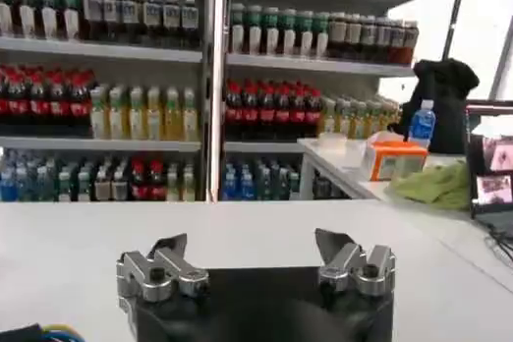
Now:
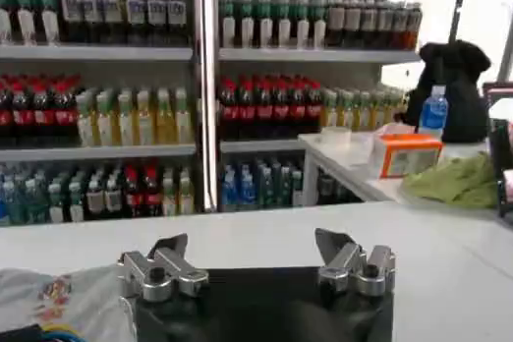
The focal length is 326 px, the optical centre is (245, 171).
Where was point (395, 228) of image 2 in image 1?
[379, 222]
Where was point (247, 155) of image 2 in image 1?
[248, 155]
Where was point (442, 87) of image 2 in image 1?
[431, 102]
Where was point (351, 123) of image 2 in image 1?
[347, 130]
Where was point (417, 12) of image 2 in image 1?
[414, 30]
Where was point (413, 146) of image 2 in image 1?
[401, 153]
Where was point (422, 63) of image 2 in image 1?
[416, 78]
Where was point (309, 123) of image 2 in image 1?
[307, 128]
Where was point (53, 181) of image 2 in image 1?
[63, 169]
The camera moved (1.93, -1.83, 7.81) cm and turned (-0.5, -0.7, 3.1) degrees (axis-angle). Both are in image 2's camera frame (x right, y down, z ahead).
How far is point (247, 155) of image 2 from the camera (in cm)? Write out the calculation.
In image 1: (248, 155)
Lens distortion: small
Corrected for the turn = (248, 155) rotated by (0.5, 0.7, -3.1) degrees = (251, 152)
Parallax in x = 251 - 247 = 4 px, too small to triangulate
Estimated depth ≈ 153.7 cm
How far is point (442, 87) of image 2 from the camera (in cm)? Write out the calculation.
In image 1: (431, 102)
Lens distortion: small
Corrected for the turn = (431, 102) rotated by (0.5, 0.7, -3.1) degrees = (433, 88)
Parallax in x = 433 - 442 = -9 px, too small to triangulate
Estimated depth ≈ 88.9 cm
